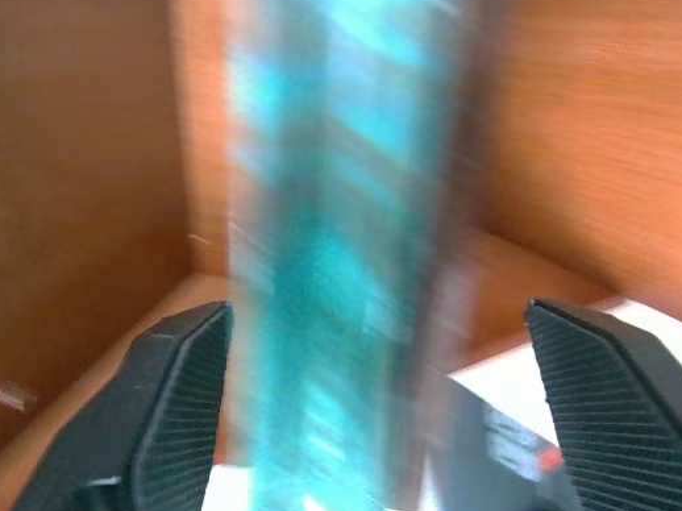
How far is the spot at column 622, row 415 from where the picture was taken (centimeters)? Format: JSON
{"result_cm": 7.4}
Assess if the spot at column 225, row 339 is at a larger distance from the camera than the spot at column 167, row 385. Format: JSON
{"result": true}
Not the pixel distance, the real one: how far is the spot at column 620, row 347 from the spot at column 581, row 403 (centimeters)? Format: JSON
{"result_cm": 1.4}
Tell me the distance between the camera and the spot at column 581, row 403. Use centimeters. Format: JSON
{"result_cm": 8.6}
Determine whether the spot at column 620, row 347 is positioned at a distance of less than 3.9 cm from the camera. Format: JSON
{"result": false}
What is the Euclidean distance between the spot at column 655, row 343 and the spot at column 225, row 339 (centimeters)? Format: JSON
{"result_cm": 7.1}
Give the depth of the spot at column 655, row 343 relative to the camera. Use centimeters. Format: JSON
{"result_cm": 8.0}
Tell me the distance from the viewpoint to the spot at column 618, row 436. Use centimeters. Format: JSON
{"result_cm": 7.4}
